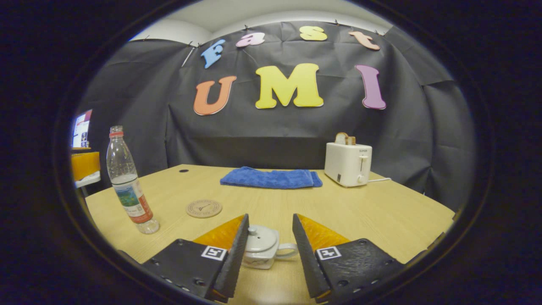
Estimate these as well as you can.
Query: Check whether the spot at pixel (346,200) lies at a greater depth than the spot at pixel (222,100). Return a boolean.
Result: false
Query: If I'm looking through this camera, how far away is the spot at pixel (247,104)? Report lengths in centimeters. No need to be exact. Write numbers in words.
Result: seventy centimetres
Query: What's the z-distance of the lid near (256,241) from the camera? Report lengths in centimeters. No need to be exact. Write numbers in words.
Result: thirteen centimetres
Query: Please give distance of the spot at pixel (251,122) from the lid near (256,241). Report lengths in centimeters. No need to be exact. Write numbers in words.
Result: sixty-eight centimetres
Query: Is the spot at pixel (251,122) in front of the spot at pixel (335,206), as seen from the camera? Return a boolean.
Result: false
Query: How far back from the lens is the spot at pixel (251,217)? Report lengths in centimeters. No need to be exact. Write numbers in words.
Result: twenty-nine centimetres
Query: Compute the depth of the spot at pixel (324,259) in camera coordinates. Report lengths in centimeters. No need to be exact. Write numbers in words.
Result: six centimetres
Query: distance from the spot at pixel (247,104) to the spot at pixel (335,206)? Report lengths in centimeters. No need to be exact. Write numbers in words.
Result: sixty-nine centimetres
